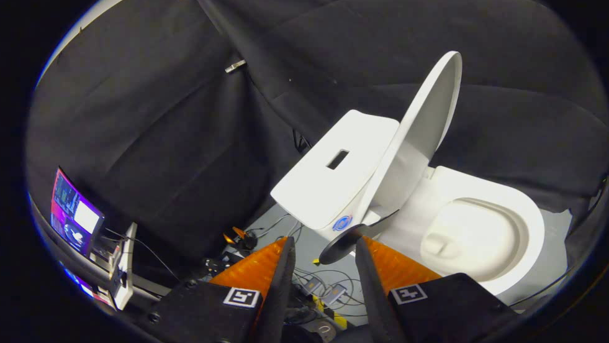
Query: Camera-to-bowl seen at (467, 235) range?
Result: 31.0 cm.
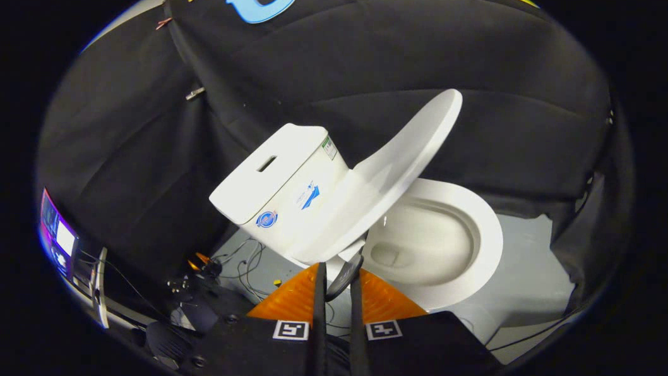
Query: Camera-to-recessed flush button seen at (266, 163) range?
Result: 56.9 cm.
